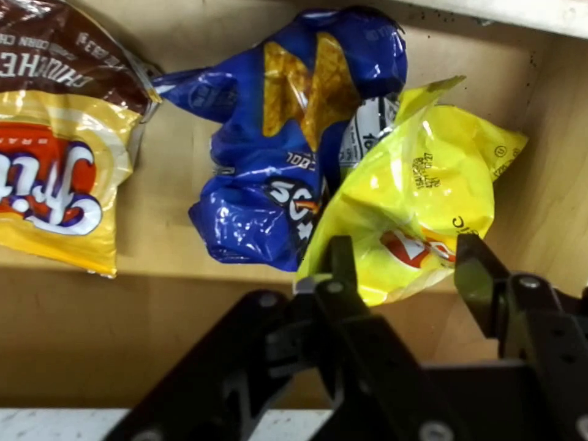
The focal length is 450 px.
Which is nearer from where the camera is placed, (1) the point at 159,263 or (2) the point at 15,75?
(2) the point at 15,75

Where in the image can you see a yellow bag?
[418,177]

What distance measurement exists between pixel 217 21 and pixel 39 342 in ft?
0.718

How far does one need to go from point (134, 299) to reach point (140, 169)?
3.35 inches

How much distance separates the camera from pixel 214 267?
26.9 centimetres

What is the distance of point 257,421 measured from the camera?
0.364ft

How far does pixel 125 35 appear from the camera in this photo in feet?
0.678

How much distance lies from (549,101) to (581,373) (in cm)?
17.5

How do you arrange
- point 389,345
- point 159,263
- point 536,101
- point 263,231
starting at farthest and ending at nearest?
point 159,263, point 536,101, point 263,231, point 389,345

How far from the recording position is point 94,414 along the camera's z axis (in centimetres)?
15.9

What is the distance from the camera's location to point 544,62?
0.719ft

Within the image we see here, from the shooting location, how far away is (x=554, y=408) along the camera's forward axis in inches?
2.81

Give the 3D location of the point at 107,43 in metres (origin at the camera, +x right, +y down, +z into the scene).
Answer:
(-0.079, -0.075, 0.196)

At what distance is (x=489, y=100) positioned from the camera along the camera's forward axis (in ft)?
0.744

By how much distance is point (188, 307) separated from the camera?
281 mm

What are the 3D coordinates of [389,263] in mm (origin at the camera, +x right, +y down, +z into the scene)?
(38, 17, 179)

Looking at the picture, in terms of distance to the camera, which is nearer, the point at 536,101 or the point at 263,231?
the point at 263,231

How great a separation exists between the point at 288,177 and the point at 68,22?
111 mm
